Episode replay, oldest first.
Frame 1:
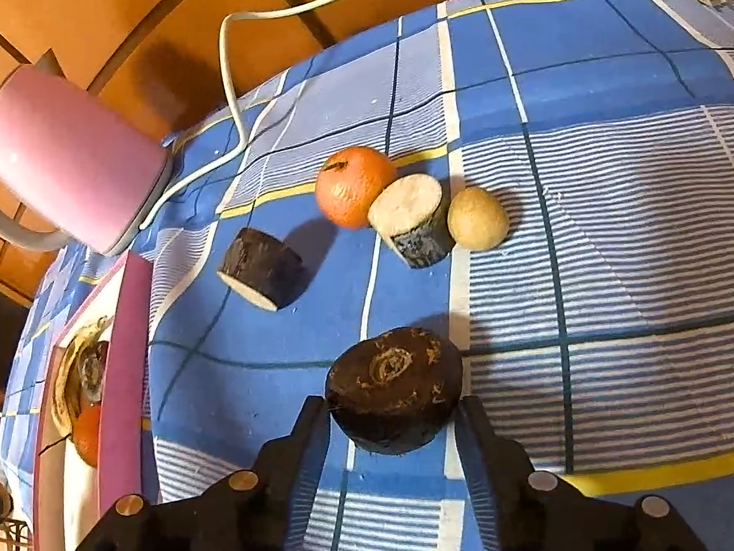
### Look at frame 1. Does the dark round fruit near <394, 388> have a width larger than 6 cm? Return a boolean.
false

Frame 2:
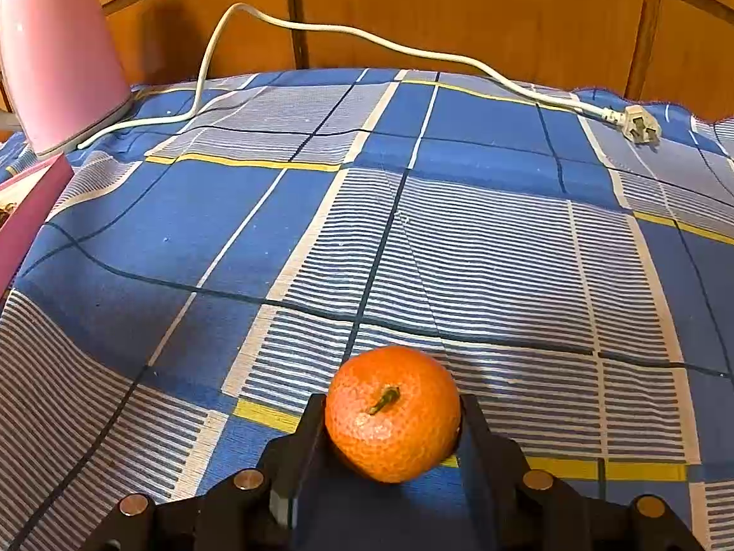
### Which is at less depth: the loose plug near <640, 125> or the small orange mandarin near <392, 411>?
the small orange mandarin

